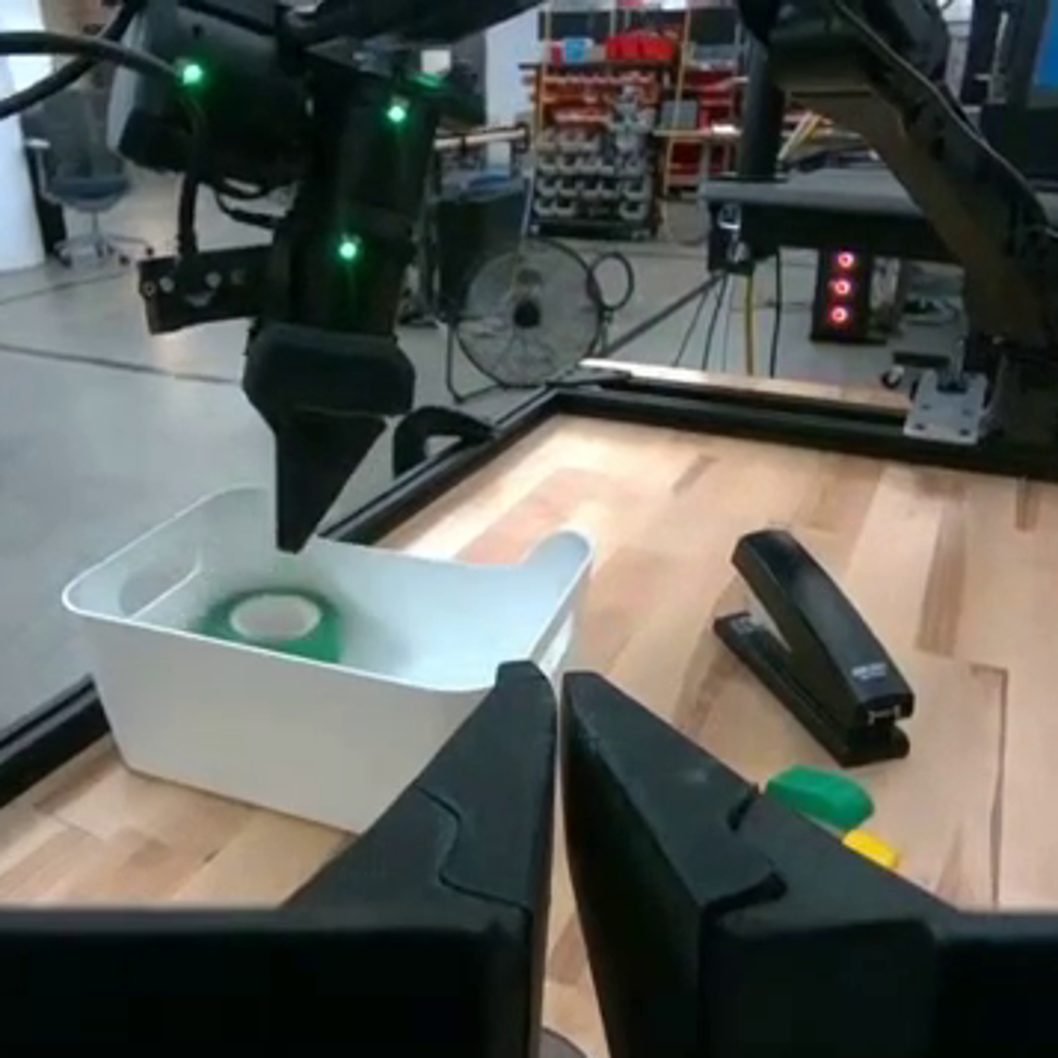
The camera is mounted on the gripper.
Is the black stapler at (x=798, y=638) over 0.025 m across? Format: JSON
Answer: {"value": true}
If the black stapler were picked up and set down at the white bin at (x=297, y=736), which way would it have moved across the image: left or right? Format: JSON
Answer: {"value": "left"}
